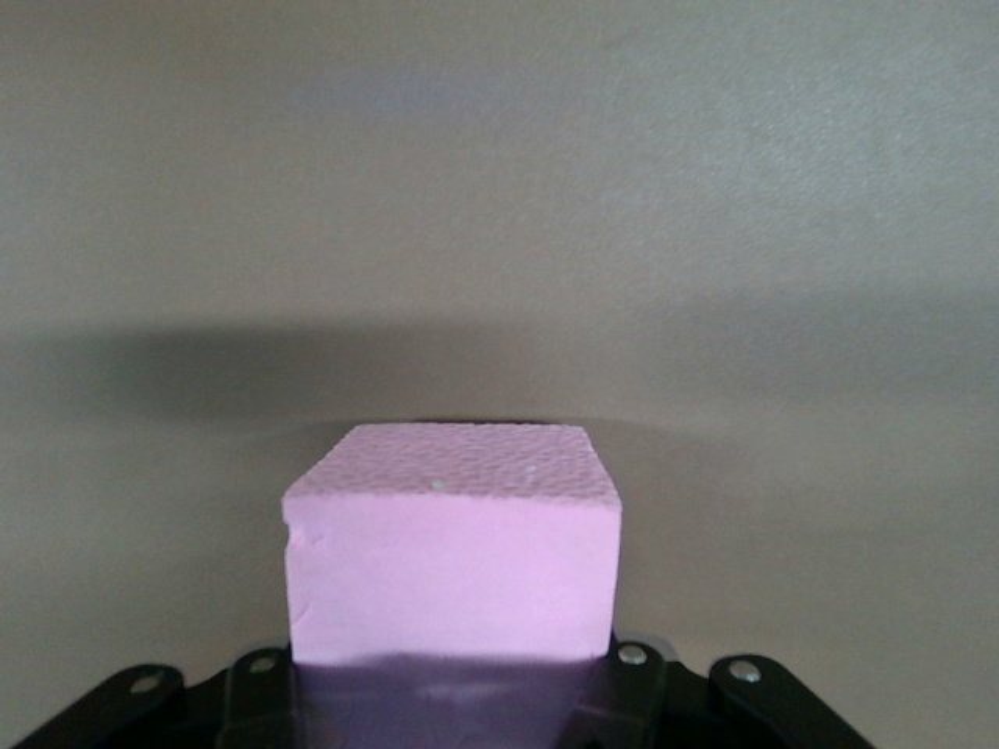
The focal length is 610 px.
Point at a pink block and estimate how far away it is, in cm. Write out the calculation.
Position in the image: (445, 539)
Edges: (288, 545), (619, 540)
Span in the image = sqrt((619 - 288)**2 + (545 - 540)**2) = 331 px
Real span ~ 5.5 cm
Depth = focal length * real span / span in the image = 610 * 5.5 / 331 = 10.1 cm
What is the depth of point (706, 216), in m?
0.17
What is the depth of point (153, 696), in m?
0.10
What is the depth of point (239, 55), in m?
0.16
